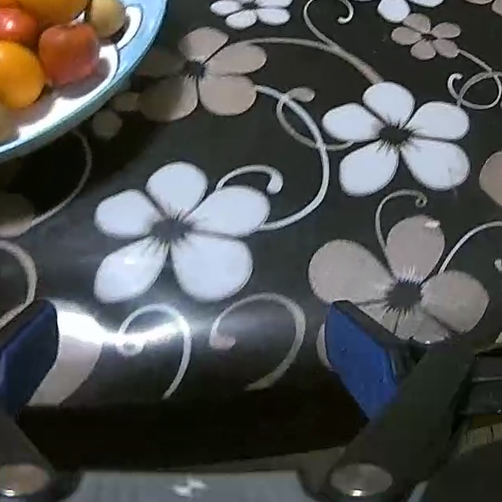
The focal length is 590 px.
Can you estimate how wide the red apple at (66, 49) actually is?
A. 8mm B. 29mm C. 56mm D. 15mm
B.
